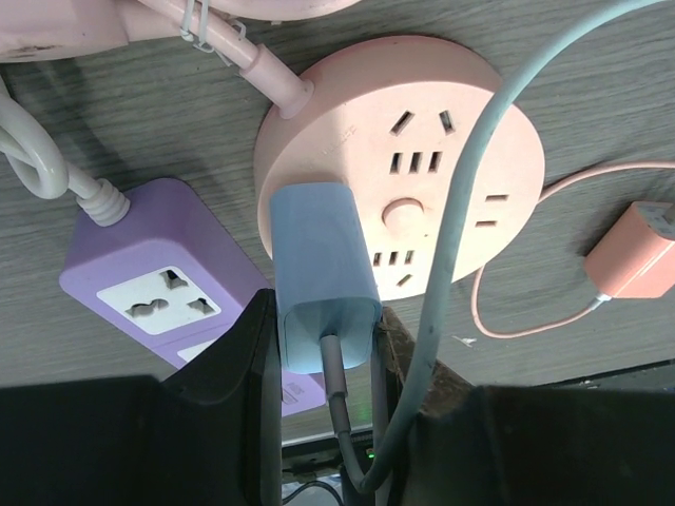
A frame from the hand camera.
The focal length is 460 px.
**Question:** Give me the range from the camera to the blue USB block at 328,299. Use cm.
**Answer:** roughly 11.6 cm

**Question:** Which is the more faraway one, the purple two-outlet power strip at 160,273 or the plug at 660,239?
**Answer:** the plug

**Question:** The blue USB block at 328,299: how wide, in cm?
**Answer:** roughly 2.6 cm

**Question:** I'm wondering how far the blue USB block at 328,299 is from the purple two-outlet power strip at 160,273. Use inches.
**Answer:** roughly 3.0 in

